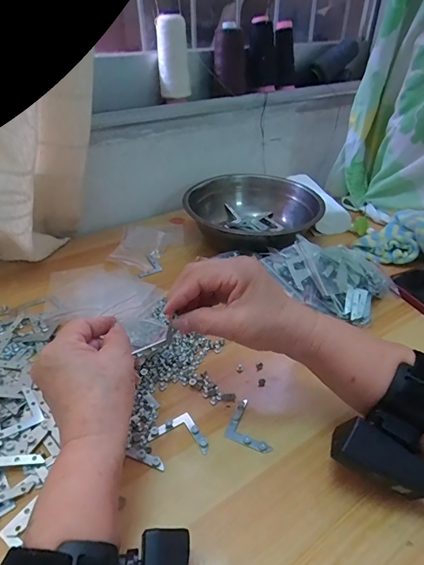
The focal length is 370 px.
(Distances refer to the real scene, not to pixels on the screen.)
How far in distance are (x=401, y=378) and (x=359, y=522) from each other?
11.1 centimetres

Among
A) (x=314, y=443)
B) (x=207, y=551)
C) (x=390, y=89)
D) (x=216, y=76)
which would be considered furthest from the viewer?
(x=216, y=76)

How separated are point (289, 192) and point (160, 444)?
472 mm

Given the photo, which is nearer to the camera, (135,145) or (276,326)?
(276,326)

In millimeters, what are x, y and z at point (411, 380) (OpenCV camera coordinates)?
(146, 72, 271)

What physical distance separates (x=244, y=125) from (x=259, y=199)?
0.156m

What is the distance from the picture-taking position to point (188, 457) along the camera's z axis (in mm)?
312

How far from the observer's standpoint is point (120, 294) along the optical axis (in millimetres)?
466

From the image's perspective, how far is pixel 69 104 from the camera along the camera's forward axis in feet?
1.586

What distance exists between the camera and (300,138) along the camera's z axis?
2.622 ft

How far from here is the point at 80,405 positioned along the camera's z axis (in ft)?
0.788

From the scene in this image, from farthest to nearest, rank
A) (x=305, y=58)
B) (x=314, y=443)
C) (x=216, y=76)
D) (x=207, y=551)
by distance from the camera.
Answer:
(x=305, y=58), (x=216, y=76), (x=314, y=443), (x=207, y=551)

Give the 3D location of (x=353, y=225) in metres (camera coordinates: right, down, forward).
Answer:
(0.238, -0.096, 0.620)

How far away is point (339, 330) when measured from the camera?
292 mm

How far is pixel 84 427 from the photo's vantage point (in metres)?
0.232

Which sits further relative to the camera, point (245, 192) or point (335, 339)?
point (245, 192)

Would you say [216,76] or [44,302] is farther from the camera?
[216,76]

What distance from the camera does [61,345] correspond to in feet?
0.862

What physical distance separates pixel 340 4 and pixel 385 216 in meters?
0.787

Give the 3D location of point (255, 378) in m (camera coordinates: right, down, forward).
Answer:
(0.045, 0.098, 0.380)

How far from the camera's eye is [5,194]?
0.438m

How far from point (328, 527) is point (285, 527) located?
0.032m

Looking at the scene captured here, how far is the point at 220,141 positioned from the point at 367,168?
0.273 m
